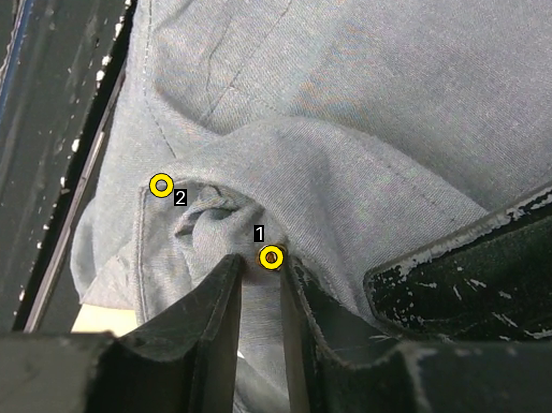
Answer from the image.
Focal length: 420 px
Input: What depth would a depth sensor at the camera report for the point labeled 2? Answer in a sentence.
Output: The range from the camera to the point labeled 2 is 6.1 inches.
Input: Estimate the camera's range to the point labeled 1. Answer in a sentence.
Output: The point labeled 1 has a depth from the camera of 5.7 inches.
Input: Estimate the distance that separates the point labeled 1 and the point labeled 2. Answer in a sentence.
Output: A straight line from the point labeled 1 to the point labeled 2 would be 1.9 inches long.
